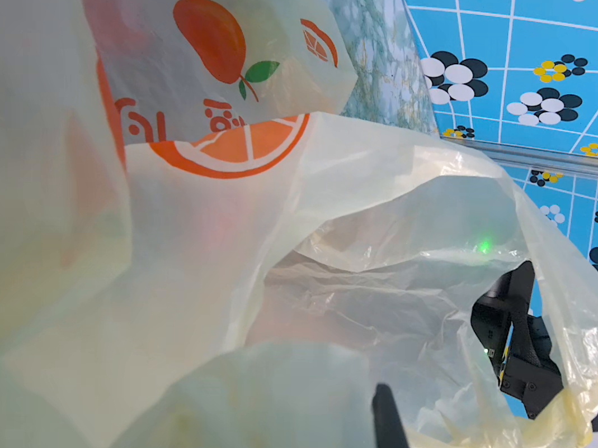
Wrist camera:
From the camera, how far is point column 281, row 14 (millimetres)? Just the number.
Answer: 229
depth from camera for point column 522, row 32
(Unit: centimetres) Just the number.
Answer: 52
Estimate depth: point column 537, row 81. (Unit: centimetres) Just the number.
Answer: 60
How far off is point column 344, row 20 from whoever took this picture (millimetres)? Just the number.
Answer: 409
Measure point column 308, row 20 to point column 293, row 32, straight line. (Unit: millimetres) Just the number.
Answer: 21
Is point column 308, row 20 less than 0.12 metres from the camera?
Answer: no
